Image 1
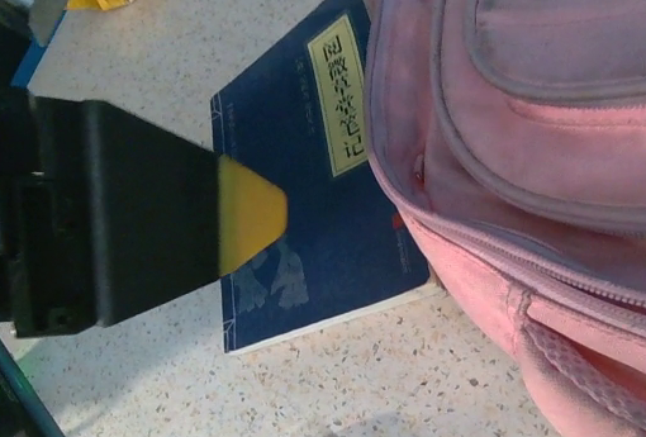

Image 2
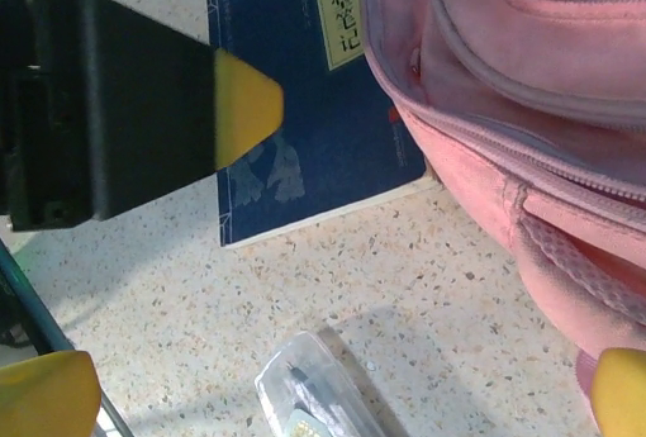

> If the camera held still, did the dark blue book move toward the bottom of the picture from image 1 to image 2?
no
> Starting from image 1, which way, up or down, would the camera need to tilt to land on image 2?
down
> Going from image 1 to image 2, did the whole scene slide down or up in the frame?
up
